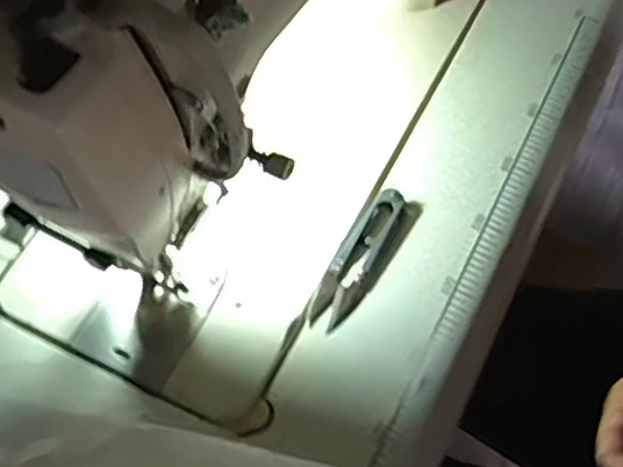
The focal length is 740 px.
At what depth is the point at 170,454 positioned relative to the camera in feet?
1.16

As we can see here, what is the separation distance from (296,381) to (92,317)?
132mm

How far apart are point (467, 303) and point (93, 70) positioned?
0.900 ft

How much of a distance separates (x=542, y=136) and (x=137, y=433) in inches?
13.14

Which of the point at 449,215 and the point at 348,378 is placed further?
the point at 449,215

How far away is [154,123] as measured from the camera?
29.6cm

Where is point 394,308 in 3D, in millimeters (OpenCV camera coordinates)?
(51, 46, 448)

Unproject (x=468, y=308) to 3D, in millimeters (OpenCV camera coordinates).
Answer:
(97, 46, 452)

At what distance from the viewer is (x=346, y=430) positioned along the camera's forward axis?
417 millimetres

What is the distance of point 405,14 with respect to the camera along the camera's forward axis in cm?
57.6

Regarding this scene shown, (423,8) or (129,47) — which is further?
(423,8)

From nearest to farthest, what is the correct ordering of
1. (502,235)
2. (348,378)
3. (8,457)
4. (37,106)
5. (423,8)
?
(37,106) → (8,457) → (348,378) → (502,235) → (423,8)

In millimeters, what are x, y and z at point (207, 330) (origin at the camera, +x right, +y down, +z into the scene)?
(-62, 59, 449)

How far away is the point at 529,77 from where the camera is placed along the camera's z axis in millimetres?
549

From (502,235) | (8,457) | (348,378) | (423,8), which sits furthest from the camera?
(423,8)

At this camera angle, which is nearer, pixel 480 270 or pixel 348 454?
pixel 348 454

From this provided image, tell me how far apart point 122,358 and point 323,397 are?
12.0 centimetres

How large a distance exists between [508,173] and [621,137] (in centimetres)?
37.2

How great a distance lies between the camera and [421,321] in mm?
444

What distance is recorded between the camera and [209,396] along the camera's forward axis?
0.43 metres

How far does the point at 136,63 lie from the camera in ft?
0.90

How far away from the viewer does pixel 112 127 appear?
0.28m

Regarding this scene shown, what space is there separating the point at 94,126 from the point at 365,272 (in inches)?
8.94
